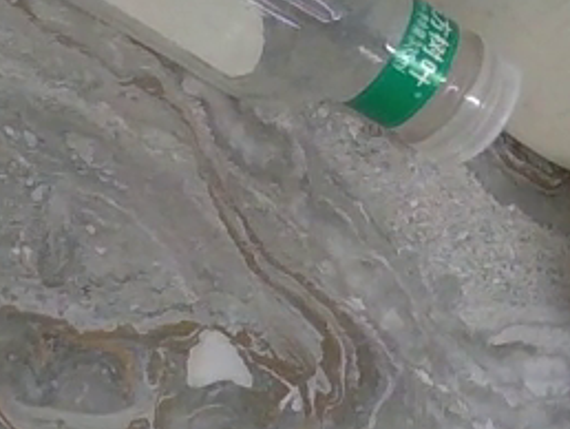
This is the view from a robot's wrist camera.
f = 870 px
* **depth at the spot at (x=224, y=155) (meters):** 0.283
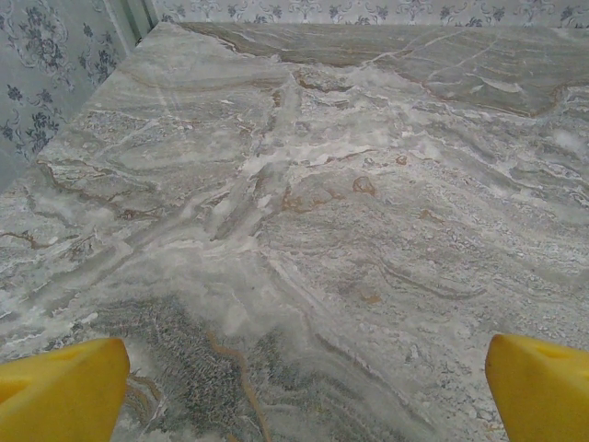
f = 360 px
* **depth at the spot at (x=213, y=394) (meters):** 0.151
